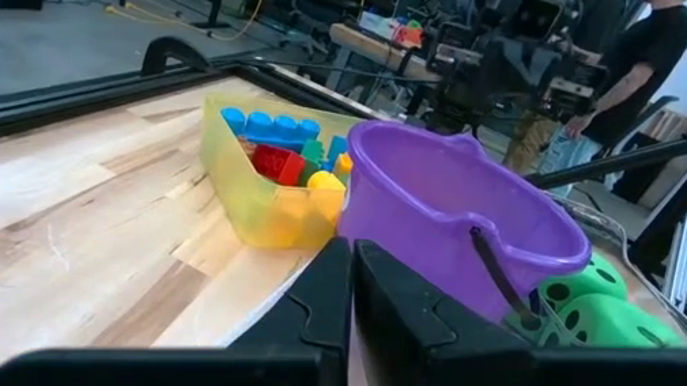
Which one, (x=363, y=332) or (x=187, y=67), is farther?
(x=187, y=67)

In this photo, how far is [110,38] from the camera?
129.60 inches

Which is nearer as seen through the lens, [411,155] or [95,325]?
[95,325]

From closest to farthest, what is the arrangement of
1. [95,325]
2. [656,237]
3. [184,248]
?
[95,325] < [184,248] < [656,237]

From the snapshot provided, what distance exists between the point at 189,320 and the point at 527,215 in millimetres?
253

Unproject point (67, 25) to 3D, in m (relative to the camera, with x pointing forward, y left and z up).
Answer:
(3.171, 2.104, 1.280)

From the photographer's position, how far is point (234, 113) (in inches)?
17.67

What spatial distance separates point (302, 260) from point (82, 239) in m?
0.171

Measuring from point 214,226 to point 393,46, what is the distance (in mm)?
1887

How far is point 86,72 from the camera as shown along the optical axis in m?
2.581

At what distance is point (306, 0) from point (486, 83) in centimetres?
467.9

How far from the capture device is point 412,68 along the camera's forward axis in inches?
76.02

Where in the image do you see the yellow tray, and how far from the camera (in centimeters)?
[260, 211], 35.2 centimeters

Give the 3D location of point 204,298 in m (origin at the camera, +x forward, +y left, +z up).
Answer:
(0.298, 0.096, -0.072)

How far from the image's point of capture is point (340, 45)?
2042 millimetres

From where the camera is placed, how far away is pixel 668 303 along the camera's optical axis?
62.8 cm

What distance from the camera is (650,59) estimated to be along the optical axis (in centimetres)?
220.4

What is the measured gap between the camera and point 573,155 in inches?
99.39
